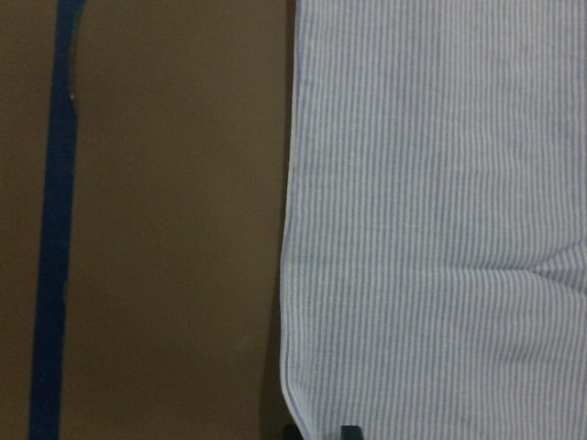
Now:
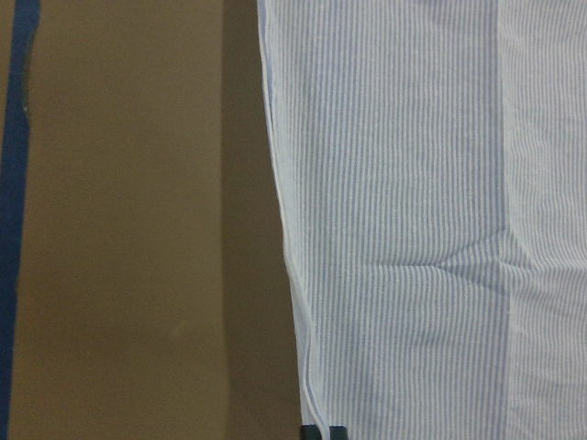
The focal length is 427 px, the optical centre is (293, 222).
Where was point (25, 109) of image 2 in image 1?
[71, 97]
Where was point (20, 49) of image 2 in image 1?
[65, 30]
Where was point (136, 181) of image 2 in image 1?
[193, 176]
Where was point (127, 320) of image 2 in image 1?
[185, 332]
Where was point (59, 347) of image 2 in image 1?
[112, 362]
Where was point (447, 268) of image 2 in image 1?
[542, 272]
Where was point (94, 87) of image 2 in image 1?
[146, 71]
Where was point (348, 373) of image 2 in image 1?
[430, 393]
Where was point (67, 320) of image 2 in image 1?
[120, 331]
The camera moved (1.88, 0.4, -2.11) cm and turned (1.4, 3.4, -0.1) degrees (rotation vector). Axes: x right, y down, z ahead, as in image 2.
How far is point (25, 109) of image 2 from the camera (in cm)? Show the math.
Same point in image 1: (71, 97)
Lens distortion: small
Without the rotation = (71, 97) rotated by (-1.4, -3.4, 0.1) degrees = (40, 104)
Parallax in x = 40 - 25 = 15 px
Pixels from centre = 40 - 293 = -253 px
Depth = (focal length * move right - pixels from centre * move ahead) / parallax = (427 * 1.88 - (-253) * (-2.11)) / 15 = (802.76 - 533.83) / 15 = 268.93 / 15 = 17.9 cm
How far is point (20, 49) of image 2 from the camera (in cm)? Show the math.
Same point in image 1: (65, 30)
Lens distortion: small
Without the rotation = (65, 30) rotated by (-1.4, -3.4, 0.1) degrees = (34, 36)
Parallax in x = 34 - 20 = 14 px
Pixels from centre = 34 - 293 = -259 px
Depth = (focal length * move right - pixels from centre * move ahead) / parallax = (427 * 1.88 - (-259) * (-2.11)) / 14 = (802.76 - 546.49) / 14 = 256.27 / 14 = 18.3 cm
